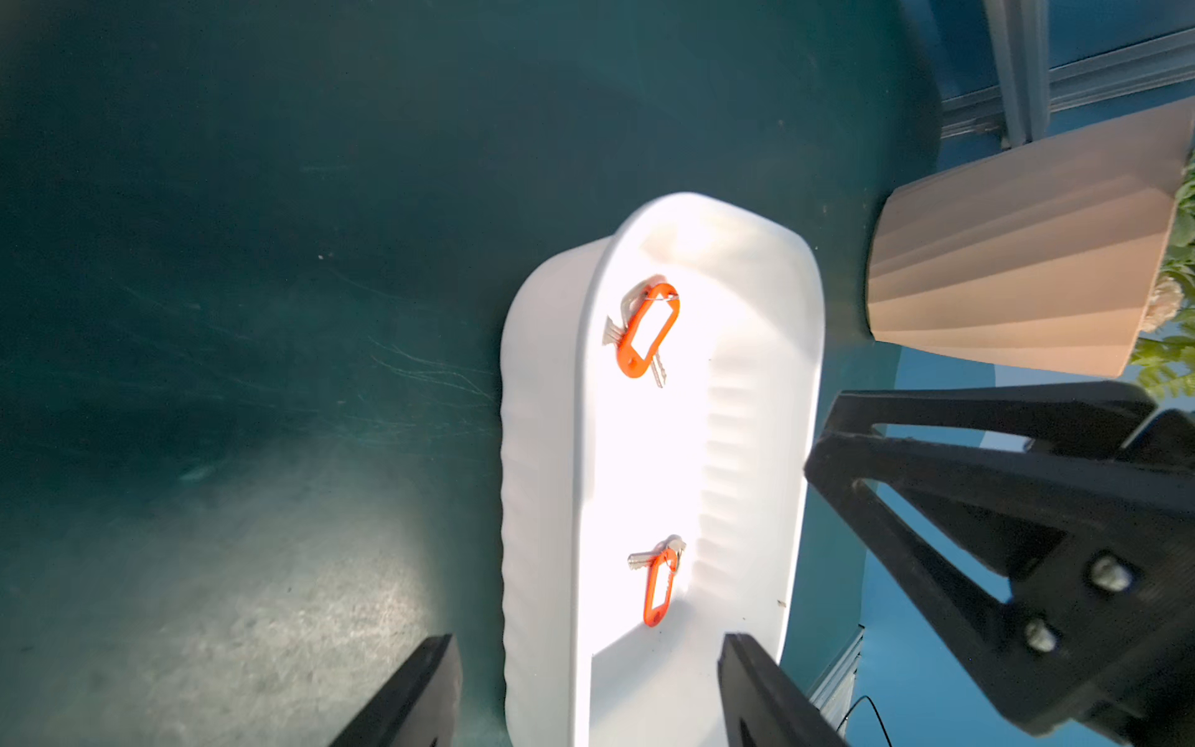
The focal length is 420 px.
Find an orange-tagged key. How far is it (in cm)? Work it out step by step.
Location: (653, 320)
Opposite edges: (624, 372), (671, 286)
Apparent span = √((671 - 624)² + (372 - 286)²) = 98 px
True span ≈ 4.8 cm
Distance = focal length · true span / apparent span = 420 · 4.8 / 98 = 20.6 cm
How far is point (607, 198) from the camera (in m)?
0.19
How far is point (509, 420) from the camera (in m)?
0.16
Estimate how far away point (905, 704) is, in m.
0.63
